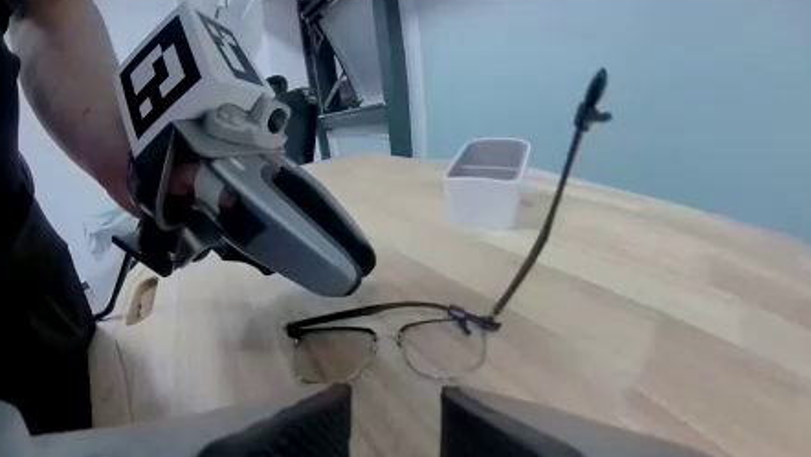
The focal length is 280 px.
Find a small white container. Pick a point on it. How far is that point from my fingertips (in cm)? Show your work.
Where the fingertips would meet: at (375, 380), depth ~ 10.7 cm
Small white container: at (483, 180), depth ~ 29.9 cm
Ahead = object depth - fingertip depth = 29.9 - 10.7 = 19.2 cm
Right of the fingertips ~ 11.0 cm
Down from the fingertips ~ -13.2 cm
Straight-line distance = sqrt(ahead**2 + right**2 + down**2) = sqrt(19.2**2 + 11.0**2 + (-13.2)**2) = 25.8 cm
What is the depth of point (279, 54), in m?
1.655
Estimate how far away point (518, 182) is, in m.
0.288
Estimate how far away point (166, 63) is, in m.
0.102
